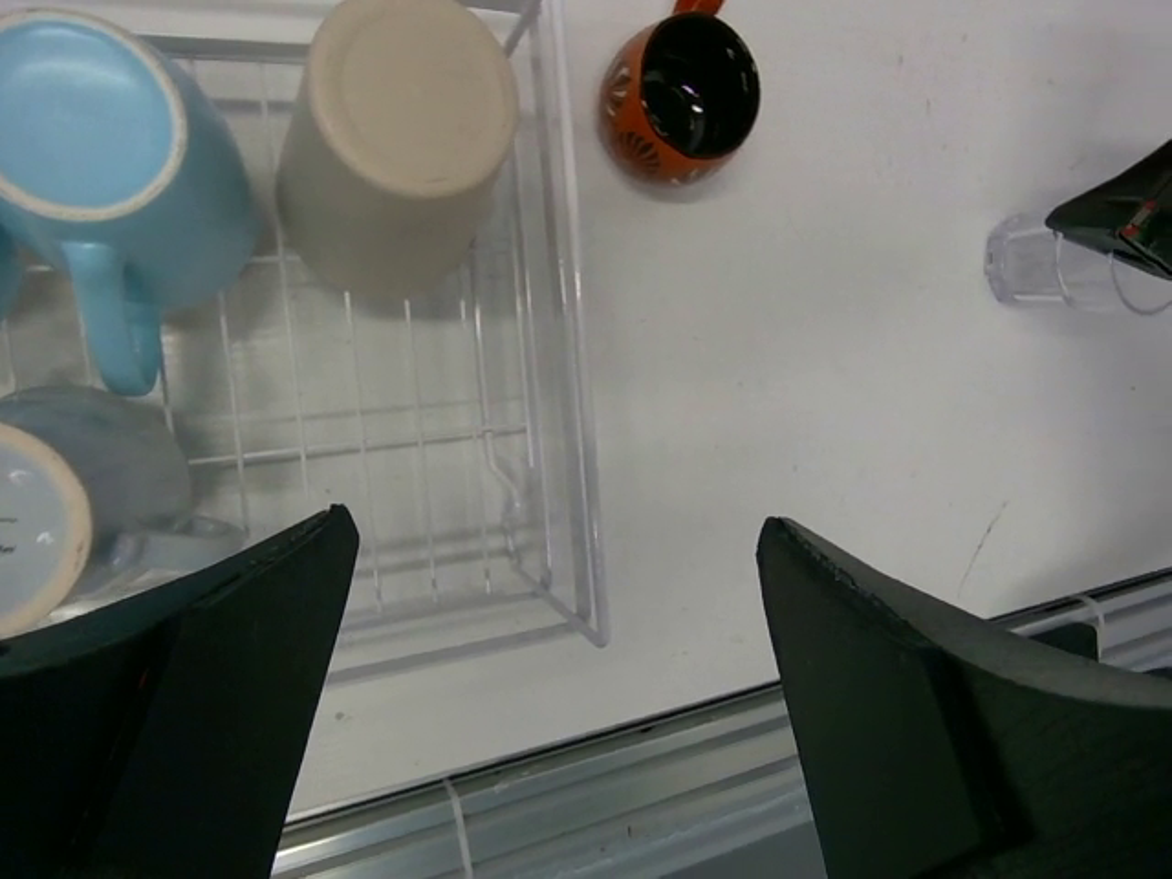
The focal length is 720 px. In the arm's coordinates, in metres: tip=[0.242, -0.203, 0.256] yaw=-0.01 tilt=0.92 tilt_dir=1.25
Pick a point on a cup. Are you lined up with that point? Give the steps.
Cup: at (682, 86)
Going straight down, the gripper lands at: (398, 467)
Error right in the picture ≈ 0.148 m
Error up in the picture ≈ 0.214 m
Picture right, in the arm's axes = (cos(yaw), sin(yaw)) = (cos(-0.01), sin(-0.01)) = (1.000, -0.010)
Picture up, in the arm's axes = (-sin(yaw), cos(yaw)) = (0.010, 1.000)
Move = error right × picture right + error up × picture up = 0.148 × (1.000, -0.010) + 0.214 × (0.010, 1.000) = (0.150, 0.213) m
New position = tip + move = (0.242, -0.203) + (0.150, 0.213) = (0.392, 0.010) m
Length of the move = √(0.150² + 0.213²) = 0.261 m
Lined up (within 0.02 m)? 0.261 ≥ 0.02, so no
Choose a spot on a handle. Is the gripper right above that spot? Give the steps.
Handle: at (123, 328)
Going straight down, the gripper lands at: (398, 467)
Error right in the picture ≈ -0.105 m
Error up in the picture ≈ 0.053 m
Picture right, in the arm's axes = (cos(yaw), sin(yaw)) = (cos(-0.01), sin(-0.01)) = (1.000, -0.010)
Picture up, in the arm's axes = (-sin(yaw), cos(yaw)) = (0.010, 1.000)
Move = error right × picture right + error up × picture up = -0.105 × (1.000, -0.010) + 0.053 × (0.010, 1.000) = (-0.104, 0.054) m
New position = tip + move = (0.242, -0.203) + (-0.104, 0.054) = (0.138, -0.149) m
Length of the move = √((-0.104)² + 0.054²) = 0.117 m
Lined up (within 0.02 m)? 0.117 ≥ 0.02, so no
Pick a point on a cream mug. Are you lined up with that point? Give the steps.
Cream mug: at (405, 114)
Going straight down, the gripper lands at: (398, 467)
Error right in the picture ≈ -0.023 m
Error up in the picture ≈ 0.110 m
Picture right, in the arm's axes = (cos(yaw), sin(yaw)) = (cos(-0.01), sin(-0.01)) = (1.000, -0.010)
Picture up, in the arm's axes = (-sin(yaw), cos(yaw)) = (0.010, 1.000)
Move = error right × picture right + error up × picture up = -0.023 × (1.000, -0.010) + 0.110 × (0.010, 1.000) = (-0.022, 0.110) m
New position = tip + move = (0.242, -0.203) + (-0.022, 0.110) = (0.220, -0.093) m
Length of the move = √((-0.022)² + 0.110²) = 0.112 m
Lined up (within 0.02 m)? 0.112 ≥ 0.02, so no
